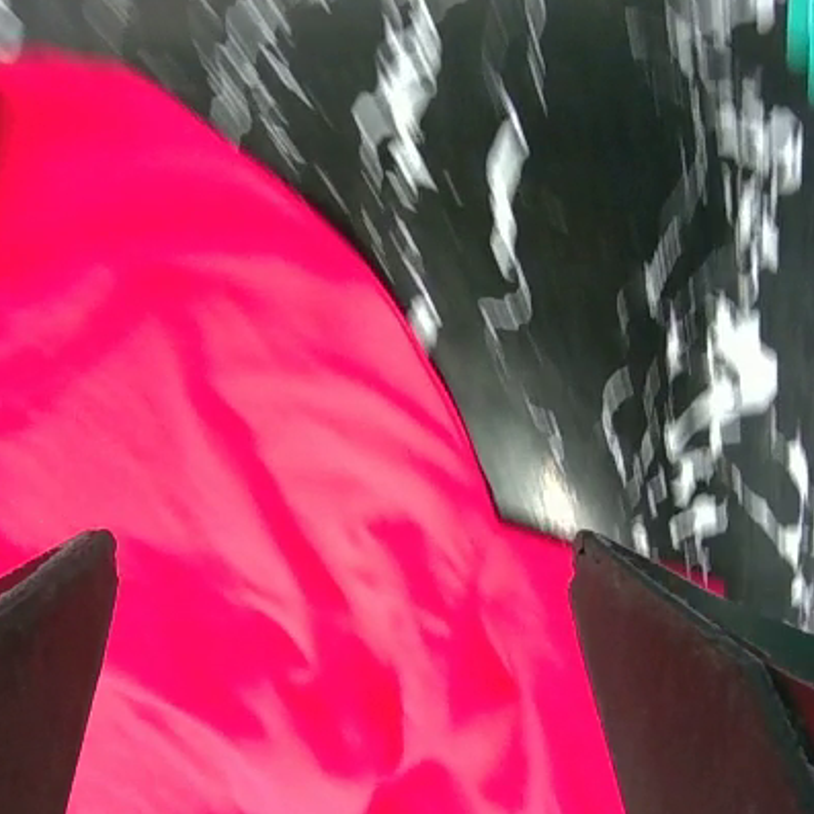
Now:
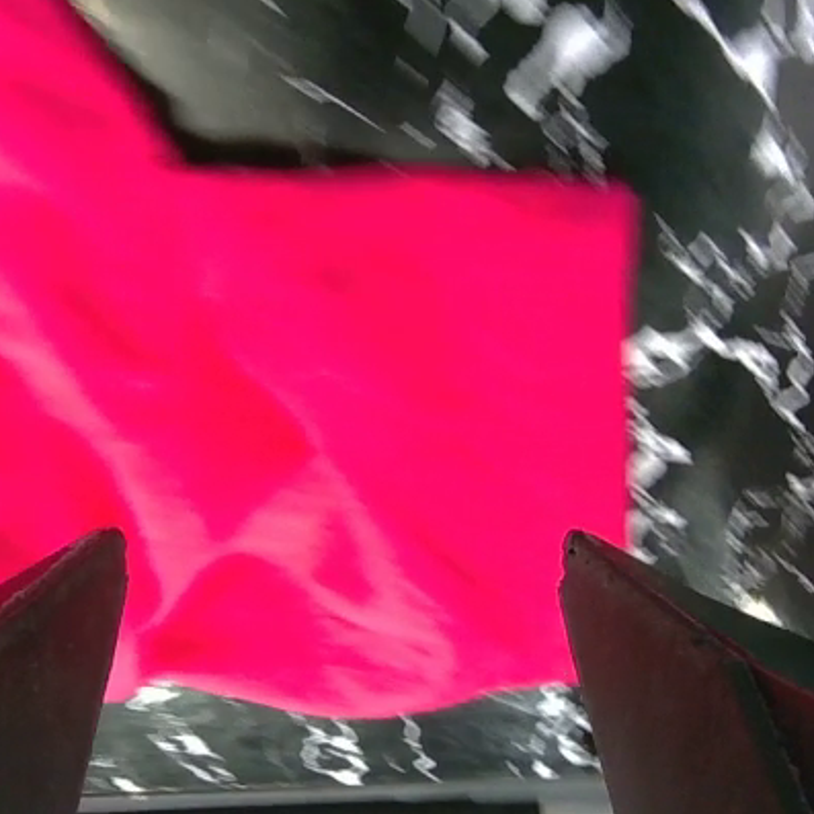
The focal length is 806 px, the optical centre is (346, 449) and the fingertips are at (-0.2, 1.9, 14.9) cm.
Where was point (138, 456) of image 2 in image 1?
[415, 672]
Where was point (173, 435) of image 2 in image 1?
[437, 665]
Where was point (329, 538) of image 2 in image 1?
[498, 761]
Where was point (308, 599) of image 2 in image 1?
[471, 805]
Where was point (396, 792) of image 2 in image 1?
out of view
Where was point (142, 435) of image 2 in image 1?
[421, 661]
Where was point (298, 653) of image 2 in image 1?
out of view
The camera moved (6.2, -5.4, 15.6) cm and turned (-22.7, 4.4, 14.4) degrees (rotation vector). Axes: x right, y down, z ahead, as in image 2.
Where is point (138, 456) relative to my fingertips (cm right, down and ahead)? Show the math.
Same point in image 1: (415, 672)
Lens distortion: small
Without the rotation = (415, 672) rotated by (22.7, -4.4, -14.4) degrees = (364, 334)
Parallax in x = 364 − 138 = 226 px
Pixels from centre = 364 − 346 = 18 px
Depth = (focal length × move right − pixels from centre × move ahead) ÷ parallax = (806 × 6.2 − 18 × 15.6) ÷ 226 = (4997.2 − 280.8) ÷ 226 = 4716.4 ÷ 226 = 20.9 cm
Right of the camera = (x − centre x) × depth ÷ focal length = (138 − 346) × 20.9 ÷ 806 = -5.4 cm
Down from the camera = (y − centre y) × depth ÷ focal length = (456 − 449) × 20.9 ÷ 806 = 0.2 cm
From the fingertips = (right, down, depth) − fingertips = (-5.4, 0.2, 20.9) − (-0.2, 1.9, 14.9) = (-5.2, -1.7, 6.0) cm
Would the fingertips close on that exact spot? no
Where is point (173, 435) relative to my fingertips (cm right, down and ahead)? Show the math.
Same point in image 1: (437, 665)
Lens distortion: small
Without the rotation = (437, 665) rotated by (22.7, -4.4, -14.4) degrees = (383, 322)
Parallax in x = 383 − 173 = 210 px
Pixels from centre = 383 − 346 = 37 px
Depth = (focal length × move right − pixels from centre × move ahead) ÷ parallax = (806 × 6.2 − 37 × 15.6) ÷ 210 = (4997.2 − 577.2) ÷ 210 = 4420 ÷ 210 = 21.0 cm
Right of the camera = (x − centre x) × depth ÷ focal length = (173 − 346) × 21.0 ÷ 806 = -4.5 cm
Down from the camera = (y − centre y) × depth ÷ focal length = (435 − 449) × 21.0 ÷ 806 = -0.4 cm
From the fingertips = (right, down, depth) − fingertips = (-4.5, -0.4, 21.0) − (-0.2, 1.9, 14.9) = (-4.3, -2.3, 6.1) cm
Would the fingertips close on that exact spot? no
